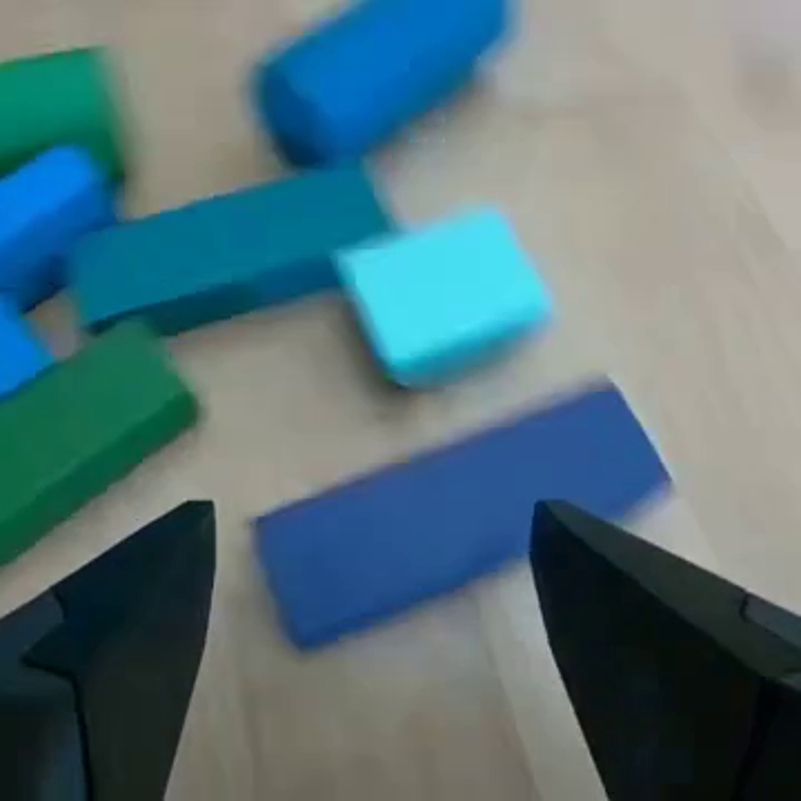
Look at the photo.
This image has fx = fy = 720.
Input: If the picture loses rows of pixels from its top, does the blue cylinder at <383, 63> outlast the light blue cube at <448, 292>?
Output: no
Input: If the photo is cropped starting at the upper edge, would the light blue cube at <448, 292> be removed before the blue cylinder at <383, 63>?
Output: no
